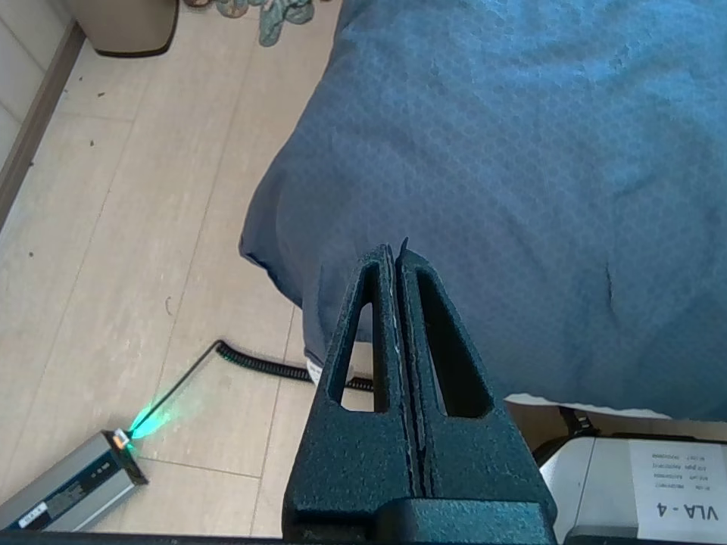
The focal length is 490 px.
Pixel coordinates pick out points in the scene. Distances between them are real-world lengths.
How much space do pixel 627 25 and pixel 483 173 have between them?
122mm

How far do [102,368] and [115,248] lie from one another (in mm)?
235

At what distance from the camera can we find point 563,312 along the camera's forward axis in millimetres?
308

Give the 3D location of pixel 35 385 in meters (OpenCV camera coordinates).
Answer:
(-0.599, 0.207, 0.871)

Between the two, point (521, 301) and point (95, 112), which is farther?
point (95, 112)

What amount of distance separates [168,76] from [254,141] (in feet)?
0.885

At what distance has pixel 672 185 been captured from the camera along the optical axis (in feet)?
0.932

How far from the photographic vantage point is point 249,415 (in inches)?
33.69

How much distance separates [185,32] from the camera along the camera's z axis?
1120 millimetres

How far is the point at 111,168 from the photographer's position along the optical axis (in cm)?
101.0

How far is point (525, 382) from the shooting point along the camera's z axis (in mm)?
336

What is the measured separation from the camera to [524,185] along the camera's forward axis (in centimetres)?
28.5

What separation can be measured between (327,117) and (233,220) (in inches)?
26.96

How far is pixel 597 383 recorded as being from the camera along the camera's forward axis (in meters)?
0.330

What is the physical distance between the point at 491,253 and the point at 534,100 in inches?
3.58

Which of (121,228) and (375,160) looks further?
(121,228)

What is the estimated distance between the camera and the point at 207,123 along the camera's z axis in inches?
40.50

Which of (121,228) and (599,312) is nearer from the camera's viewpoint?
(599,312)

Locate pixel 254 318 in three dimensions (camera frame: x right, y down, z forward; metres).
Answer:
(-0.203, 0.085, 0.905)

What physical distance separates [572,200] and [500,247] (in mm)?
47

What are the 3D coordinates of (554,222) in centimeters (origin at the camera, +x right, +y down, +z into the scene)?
(11.0, -2.9, 28.8)
